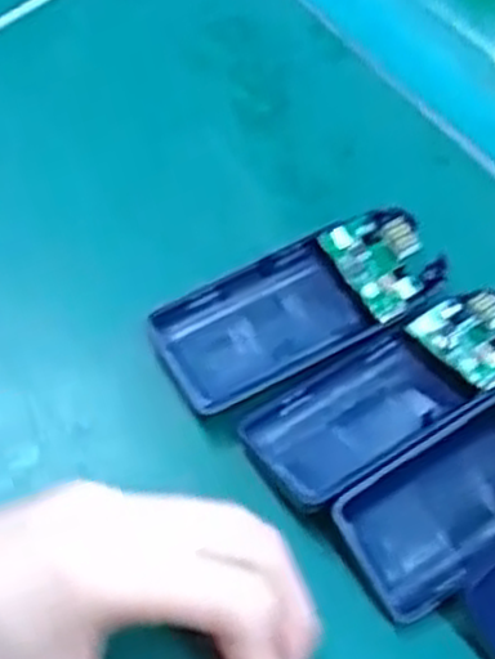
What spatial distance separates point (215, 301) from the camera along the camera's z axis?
0.343m

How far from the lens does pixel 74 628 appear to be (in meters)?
0.234

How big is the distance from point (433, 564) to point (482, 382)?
6.1 centimetres

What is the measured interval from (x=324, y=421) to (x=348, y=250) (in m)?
0.063

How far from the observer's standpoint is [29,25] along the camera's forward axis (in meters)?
0.428

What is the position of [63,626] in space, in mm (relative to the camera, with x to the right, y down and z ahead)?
(-46, 74, 233)

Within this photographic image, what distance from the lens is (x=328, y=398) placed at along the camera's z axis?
0.330m

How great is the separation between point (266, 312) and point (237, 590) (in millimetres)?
135

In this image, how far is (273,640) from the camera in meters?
0.250

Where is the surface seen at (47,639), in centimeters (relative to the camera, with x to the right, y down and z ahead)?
(-5.1, 7.8, 23.4)

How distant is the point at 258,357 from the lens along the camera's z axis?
33.9 cm

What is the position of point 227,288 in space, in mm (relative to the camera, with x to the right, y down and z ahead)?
(-7, -13, 345)

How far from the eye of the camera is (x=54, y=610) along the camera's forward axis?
0.231 m

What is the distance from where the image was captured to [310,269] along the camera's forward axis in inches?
13.92

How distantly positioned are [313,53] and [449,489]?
0.636 feet

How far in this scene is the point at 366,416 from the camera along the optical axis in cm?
32.9
